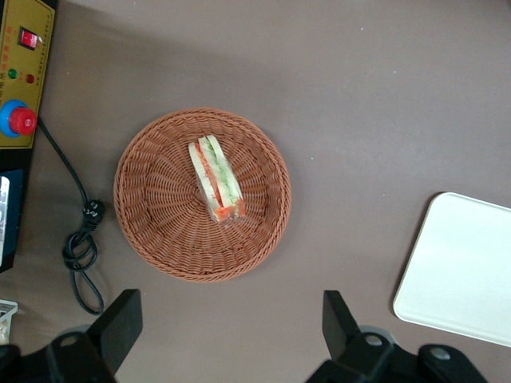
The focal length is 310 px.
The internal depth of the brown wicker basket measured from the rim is 4.3 cm.
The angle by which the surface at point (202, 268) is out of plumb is 32 deg.
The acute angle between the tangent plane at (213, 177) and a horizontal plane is 43 deg.
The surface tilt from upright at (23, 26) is 3 deg.
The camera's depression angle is 82 deg.
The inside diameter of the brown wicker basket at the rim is 27.5 cm.
